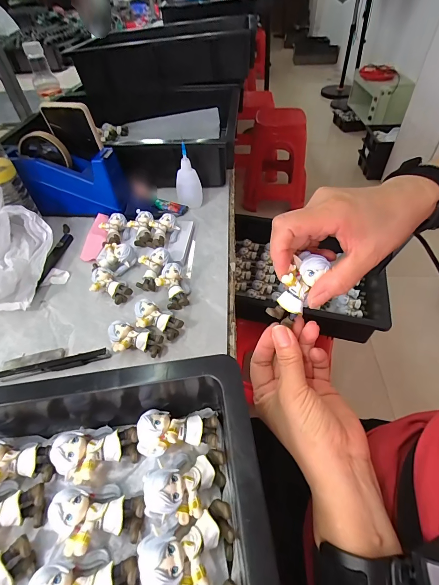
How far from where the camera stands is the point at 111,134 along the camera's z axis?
2.324 feet

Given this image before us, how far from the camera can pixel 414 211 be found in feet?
0.744

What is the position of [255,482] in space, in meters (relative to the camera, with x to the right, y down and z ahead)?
(0.020, 0.109, 0.171)

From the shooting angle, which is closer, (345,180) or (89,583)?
(89,583)

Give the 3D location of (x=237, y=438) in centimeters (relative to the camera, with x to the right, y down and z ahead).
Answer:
(1.2, 9.2, 18.8)

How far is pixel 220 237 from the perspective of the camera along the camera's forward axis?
0.475 metres

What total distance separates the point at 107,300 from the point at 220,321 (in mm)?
155

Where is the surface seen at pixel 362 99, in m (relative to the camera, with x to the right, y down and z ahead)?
(0.652, -0.876, 1.363)

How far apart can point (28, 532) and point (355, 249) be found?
310 millimetres

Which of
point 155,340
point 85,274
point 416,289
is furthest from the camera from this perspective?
point 416,289

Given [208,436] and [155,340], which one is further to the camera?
[155,340]

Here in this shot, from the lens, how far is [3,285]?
0.356m

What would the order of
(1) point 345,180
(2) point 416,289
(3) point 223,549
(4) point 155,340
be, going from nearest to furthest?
(3) point 223,549
(4) point 155,340
(2) point 416,289
(1) point 345,180

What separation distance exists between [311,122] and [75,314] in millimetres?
1761

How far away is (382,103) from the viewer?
1339 millimetres

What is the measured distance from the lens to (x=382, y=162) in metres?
1.408

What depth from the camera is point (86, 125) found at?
46.3cm

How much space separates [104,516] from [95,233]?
0.377 meters

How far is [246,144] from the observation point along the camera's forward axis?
1.683m

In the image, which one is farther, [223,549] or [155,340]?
[155,340]

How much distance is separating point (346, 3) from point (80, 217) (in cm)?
128.0

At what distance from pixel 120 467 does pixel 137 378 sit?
3.00 inches

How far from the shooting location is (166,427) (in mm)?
232
